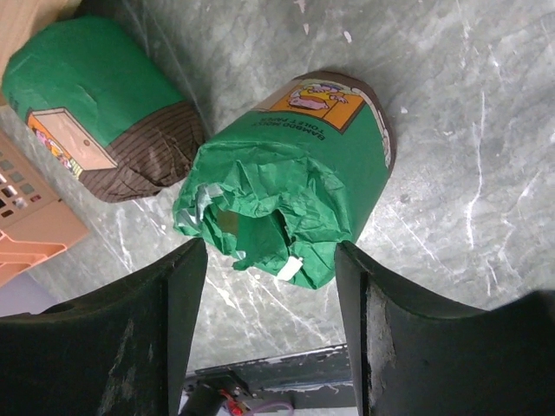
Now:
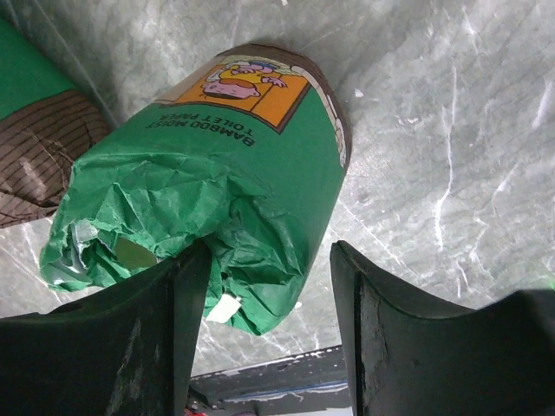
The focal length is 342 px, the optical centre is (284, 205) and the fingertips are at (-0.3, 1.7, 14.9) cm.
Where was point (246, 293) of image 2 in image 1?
[307, 252]
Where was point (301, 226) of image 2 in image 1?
[352, 199]
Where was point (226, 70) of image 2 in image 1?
[304, 90]
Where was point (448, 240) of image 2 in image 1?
[479, 239]
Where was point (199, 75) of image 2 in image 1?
[283, 93]
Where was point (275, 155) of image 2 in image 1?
[338, 148]
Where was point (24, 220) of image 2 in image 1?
[139, 196]
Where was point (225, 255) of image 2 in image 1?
[293, 222]
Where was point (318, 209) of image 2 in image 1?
[366, 192]
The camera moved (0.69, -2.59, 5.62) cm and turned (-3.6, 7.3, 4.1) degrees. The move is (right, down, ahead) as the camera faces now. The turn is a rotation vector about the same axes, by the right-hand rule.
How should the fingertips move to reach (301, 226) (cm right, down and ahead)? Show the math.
Match in image 1: (352, 199)
Lens distortion: small
Corrected for the turn = (352, 199) rotated by (3.6, -7.3, -4.1) degrees = (306, 174)
Shift in y = 174 - 226 = -52 px
Pixels from centre = 174 - 205 = -31 px
Depth = (focal length · move down - pixels from centre · move ahead) / shift = (342 · (-2.59) - (-31) · 5.62) / (-52) = (-885.78 - (-174.22)) / (-52) = -711.56 / (-52) = 13.7 cm
Right of the camera = (x - centre x) · depth / focal length = (301 - 284) · 13.7 / 342 = 0.7 cm
Down from the camera = (y - centre y) · depth / focal length = (226 - 205) · 13.7 / 342 = 0.8 cm
From the fingertips = (right, down, depth) - fingertips = (0.7, 0.8, 13.7) - (-0.3, 1.7, 14.9) = (1.0, -0.9, -1.2) cm
Between the fingers? maybe
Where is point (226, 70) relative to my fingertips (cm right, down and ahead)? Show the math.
Match in image 1: (304, 90)
Lens distortion: small
Corrected for the turn = (304, 90) rotated by (3.6, -7.3, -4.1) degrees = (251, 66)
Shift in x = 251 - 226 = 25 px
Pixels from centre = 251 - 284 = -33 px
Depth = (focal length · move right - pixels from centre · move ahead) / shift = (342 · 0.69 - (-33) · 5.62) / 25 = (235.98 - (-185.46)) / 25 = 421.44 / 25 = 16.9 cm
Right of the camera = (x - centre x) · depth / focal length = (226 - 284) · 16.9 / 342 = -2.9 cm
Down from the camera = (y - centre y) · depth / focal length = (70 - 205) · 16.9 / 342 = -6.7 cm
From the fingertips = (right, down, depth) - fingertips = (-2.9, -6.7, 16.9) - (-0.3, 1.7, 14.9) = (-2.6, -8.4, 2.0) cm
Between the fingers? no
